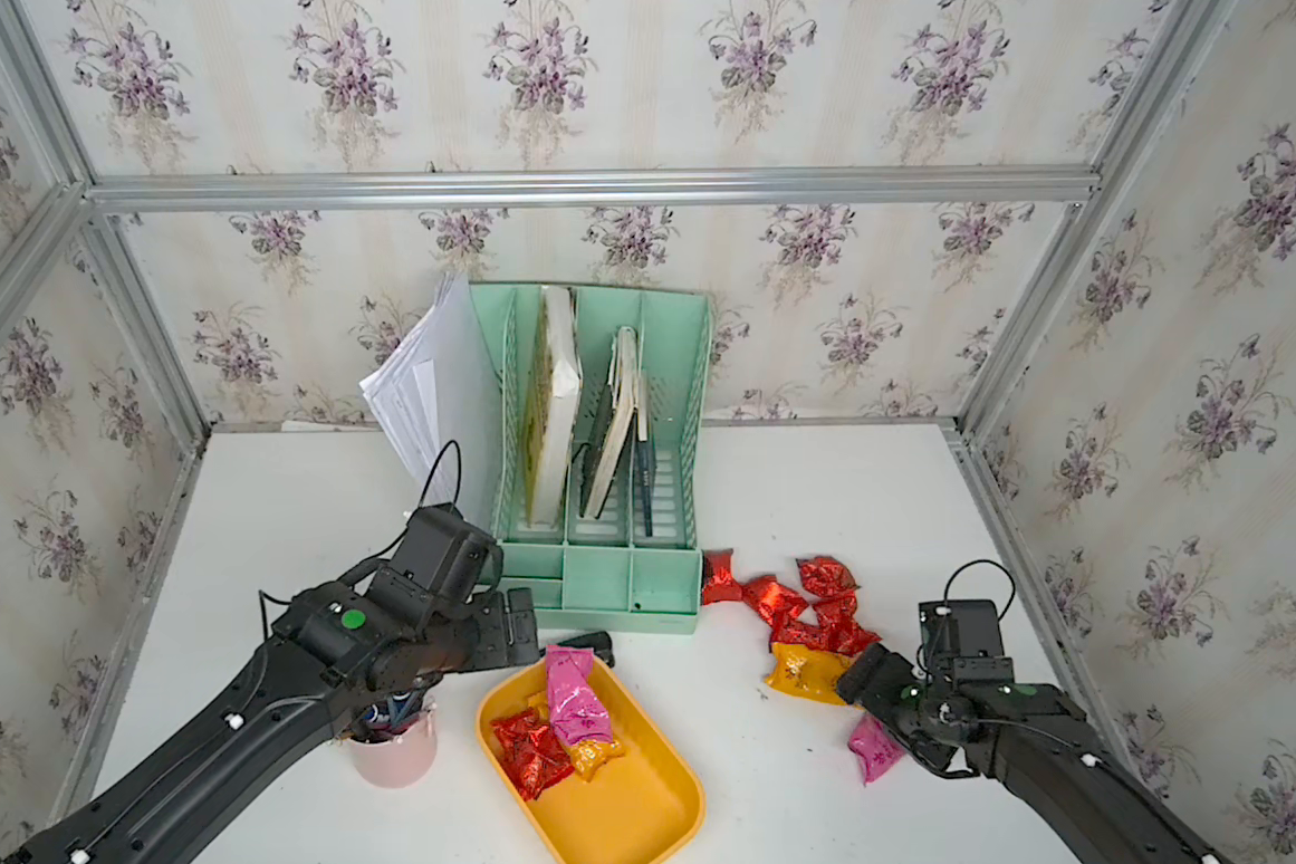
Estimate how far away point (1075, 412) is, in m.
1.069
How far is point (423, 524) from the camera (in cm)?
58.7
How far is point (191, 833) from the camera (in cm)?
44.0
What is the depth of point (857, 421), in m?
1.281
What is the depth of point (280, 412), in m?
1.253
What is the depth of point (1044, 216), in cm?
102.6
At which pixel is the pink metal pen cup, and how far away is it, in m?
(394, 757), 0.883 m
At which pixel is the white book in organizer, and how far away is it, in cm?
(557, 372), 90.9 cm
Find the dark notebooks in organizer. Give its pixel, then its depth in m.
(620, 421), 0.978 m
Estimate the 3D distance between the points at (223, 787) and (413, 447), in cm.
52.1
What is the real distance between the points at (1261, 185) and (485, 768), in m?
0.957
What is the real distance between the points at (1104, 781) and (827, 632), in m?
0.438
